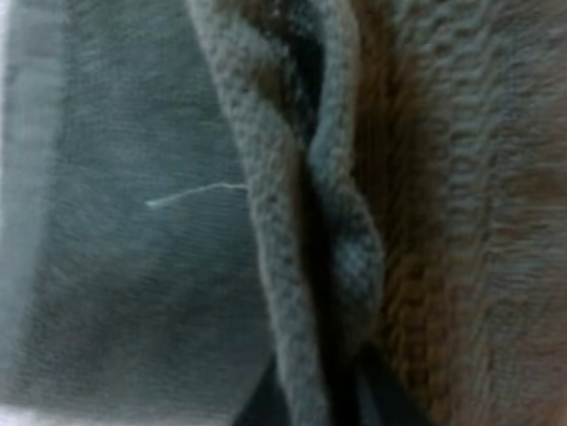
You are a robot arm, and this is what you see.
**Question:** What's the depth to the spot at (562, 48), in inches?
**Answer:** 5.0 inches

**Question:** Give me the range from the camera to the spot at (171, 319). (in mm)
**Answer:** 143 millimetres

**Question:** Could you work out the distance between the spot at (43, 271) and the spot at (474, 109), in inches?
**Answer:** 4.4 inches

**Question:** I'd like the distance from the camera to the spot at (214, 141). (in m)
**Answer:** 0.139 metres

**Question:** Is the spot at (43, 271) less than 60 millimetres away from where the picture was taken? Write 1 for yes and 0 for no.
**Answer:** 0

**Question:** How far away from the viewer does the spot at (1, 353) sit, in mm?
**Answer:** 148 millimetres

